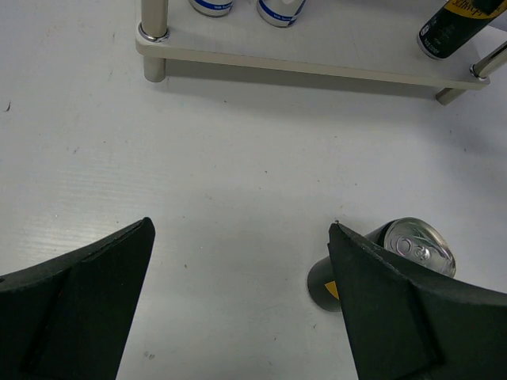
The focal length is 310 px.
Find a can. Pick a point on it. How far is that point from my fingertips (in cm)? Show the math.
Where the fingertips would meet: pixel (240, 228), depth ≈ 14.9 cm
Can: pixel (280, 13), depth ≈ 35.3 cm
Forward = object depth - fingertip depth = 35.3 - 14.9 = 20.4 cm
Right of the fingertips ≈ 3.9 cm
Down from the fingertips ≈ -22.2 cm
Total distance = √(forward² + right² + down²) = √(20.4² + 3.9² + (-22.2)²) = 30.4 cm
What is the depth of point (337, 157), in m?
0.41
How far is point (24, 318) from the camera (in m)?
0.07
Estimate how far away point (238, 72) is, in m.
0.41
